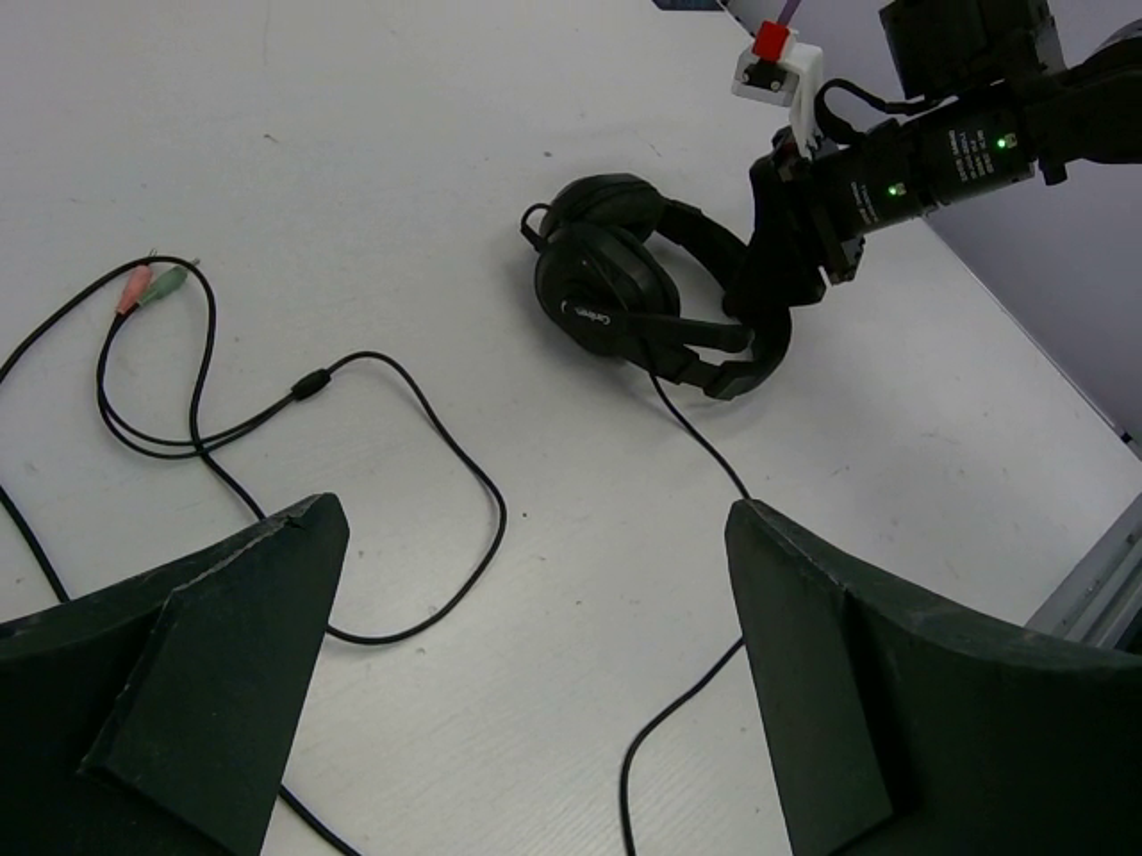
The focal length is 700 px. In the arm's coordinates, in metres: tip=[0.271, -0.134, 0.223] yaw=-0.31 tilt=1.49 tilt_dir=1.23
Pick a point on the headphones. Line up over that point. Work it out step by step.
Headphones: at (604, 289)
Where the gripper would land: (383, 718)
Error right in the picture ≈ 0.087 m
Error up in the picture ≈ 0.238 m
Picture right, in the arm's axes = (cos(yaw), sin(yaw)) = (cos(-0.31), sin(-0.31)) = (0.952, -0.305)
Picture up, in the arm's axes = (-sin(yaw), cos(yaw)) = (0.305, 0.952)
Move = error right * picture right + error up * picture up = 0.087 * (0.952, -0.305) + 0.238 * (0.305, 0.952) = (0.155, 0.200) m
Target = tip + move = (0.271, -0.134) + (0.155, 0.200) = (0.426, 0.066) m
Length of the move = sqrt(0.155^2 + 0.200^2) = 0.253 m
Already lined up (within 0.02 m)? 0.253 >= 0.02, so no
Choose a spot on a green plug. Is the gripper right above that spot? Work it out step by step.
Green plug: at (168, 284)
Where the gripper would land: (383, 718)
Error right in the picture ≈ -0.148 m
Error up in the picture ≈ 0.207 m
Picture right, in the arm's axes = (cos(yaw), sin(yaw)) = (cos(-0.31), sin(-0.31)) = (0.952, -0.305)
Picture up, in the arm's axes = (-sin(yaw), cos(yaw)) = (0.305, 0.952)
Move = error right * picture right + error up * picture up = -0.148 * (0.952, -0.305) + 0.207 * (0.305, 0.952) = (-0.078, 0.242) m
Target = tip + move = (0.271, -0.134) + (-0.078, 0.242) = (0.193, 0.108) m
Length of the move = sqrt((-0.078)^2 + 0.242^2) = 0.254 m
Lined up (within 0.02 m)? 0.254 >= 0.02, so no
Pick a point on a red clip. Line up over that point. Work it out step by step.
Red clip: at (771, 36)
Where the gripper would land: (383, 718)
Error right in the picture ≈ 0.145 m
Error up in the picture ≈ 0.351 m
Picture right, in the arm's axes = (cos(yaw), sin(yaw)) = (cos(-0.31), sin(-0.31)) = (0.952, -0.305)
Picture up, in the arm's axes = (-sin(yaw), cos(yaw)) = (0.305, 0.952)
Move = error right * picture right + error up * picture up = 0.145 * (0.952, -0.305) + 0.351 * (0.305, 0.952) = (0.245, 0.290) m
Target = tip + move = (0.271, -0.134) + (0.245, 0.290) = (0.516, 0.156) m
Length of the move = sqrt(0.245^2 + 0.290^2) = 0.380 m
Already lined up (within 0.02 m)? 0.380 >= 0.02, so no
